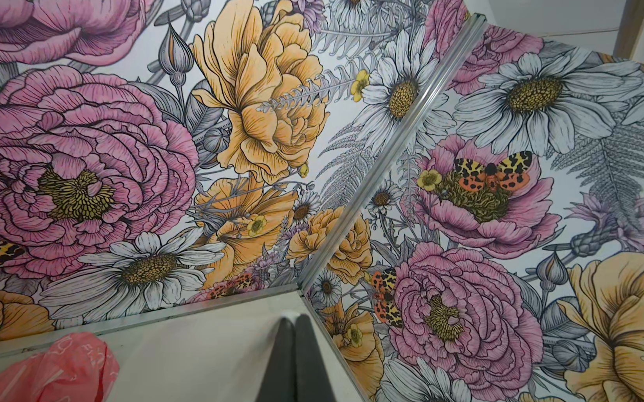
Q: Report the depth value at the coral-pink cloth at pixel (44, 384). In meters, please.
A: Somewhere near 0.370m.
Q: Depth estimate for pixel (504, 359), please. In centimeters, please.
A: Roughly 66.2cm.
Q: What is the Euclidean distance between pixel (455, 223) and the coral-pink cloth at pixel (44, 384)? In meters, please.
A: The distance is about 0.864m.
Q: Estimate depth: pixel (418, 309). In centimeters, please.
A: That's 78.1cm.
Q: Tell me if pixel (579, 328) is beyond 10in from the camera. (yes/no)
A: yes
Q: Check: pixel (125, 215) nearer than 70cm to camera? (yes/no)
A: yes
